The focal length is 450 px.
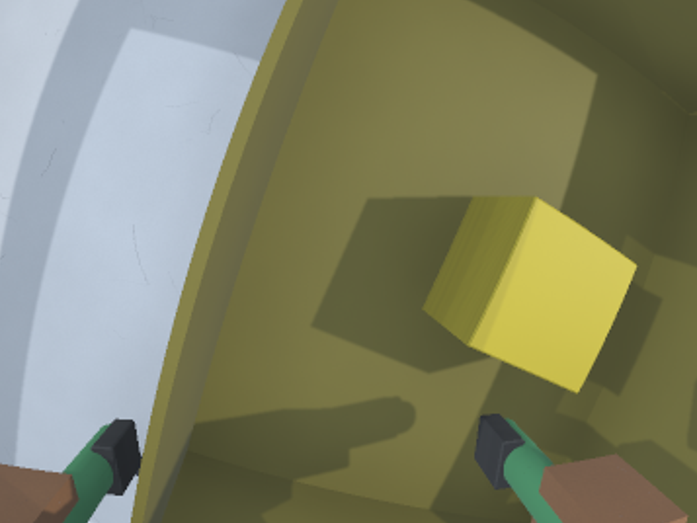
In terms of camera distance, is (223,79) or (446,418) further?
(446,418)

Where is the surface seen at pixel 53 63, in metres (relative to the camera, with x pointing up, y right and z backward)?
(0.074, -0.103, -0.127)

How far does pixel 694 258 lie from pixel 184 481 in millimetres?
203

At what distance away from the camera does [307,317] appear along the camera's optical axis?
0.147 m

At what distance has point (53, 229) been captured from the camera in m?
0.135

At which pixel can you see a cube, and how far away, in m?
(530, 287), 0.111 m

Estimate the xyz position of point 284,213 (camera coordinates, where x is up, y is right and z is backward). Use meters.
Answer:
(0.015, -0.020, -0.142)

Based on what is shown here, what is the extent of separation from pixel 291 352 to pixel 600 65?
16.2cm

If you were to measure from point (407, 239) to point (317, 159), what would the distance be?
3.9 centimetres

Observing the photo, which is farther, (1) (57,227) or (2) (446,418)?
(2) (446,418)

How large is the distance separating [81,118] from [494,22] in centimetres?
14.8

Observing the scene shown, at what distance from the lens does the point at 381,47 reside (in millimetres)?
139

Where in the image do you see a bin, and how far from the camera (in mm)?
(375,211), 146 mm

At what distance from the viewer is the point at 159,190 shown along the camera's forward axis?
0.139 m

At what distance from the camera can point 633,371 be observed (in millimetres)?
154

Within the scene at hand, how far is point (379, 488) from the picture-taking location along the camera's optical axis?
16.0 centimetres

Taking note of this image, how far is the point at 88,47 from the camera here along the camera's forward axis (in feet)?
0.421

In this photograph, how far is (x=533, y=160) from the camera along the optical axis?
0.151 meters
